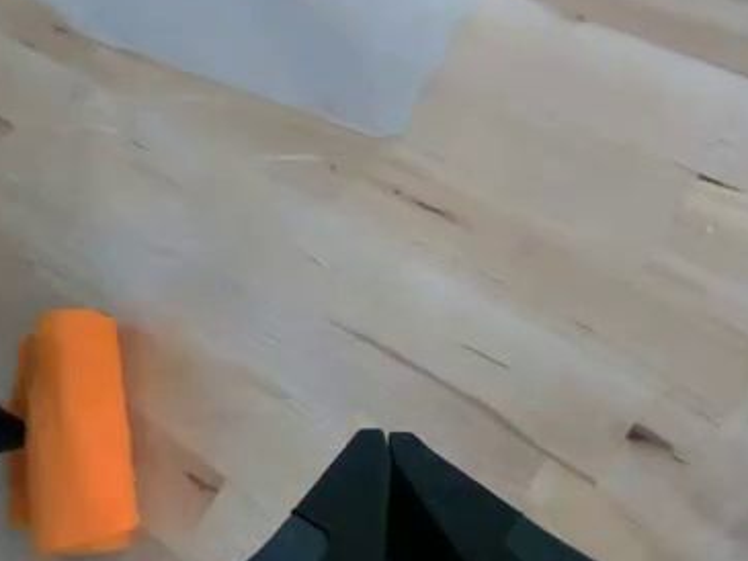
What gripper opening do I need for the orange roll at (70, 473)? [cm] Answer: 4.7
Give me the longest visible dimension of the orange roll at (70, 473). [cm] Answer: 11.3
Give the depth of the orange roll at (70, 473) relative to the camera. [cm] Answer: 30.1
